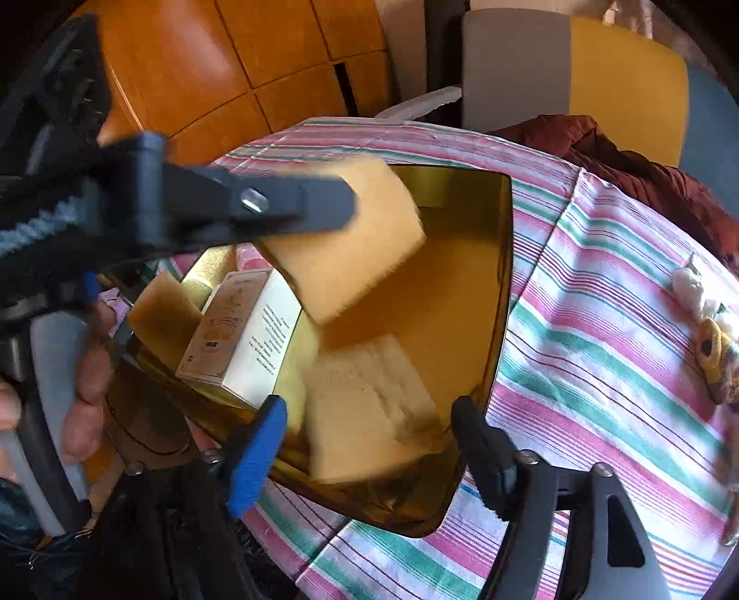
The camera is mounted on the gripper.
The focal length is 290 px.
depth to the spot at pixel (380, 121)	0.505 meters
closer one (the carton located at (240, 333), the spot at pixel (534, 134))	the carton located at (240, 333)
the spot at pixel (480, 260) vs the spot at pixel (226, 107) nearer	the spot at pixel (480, 260)
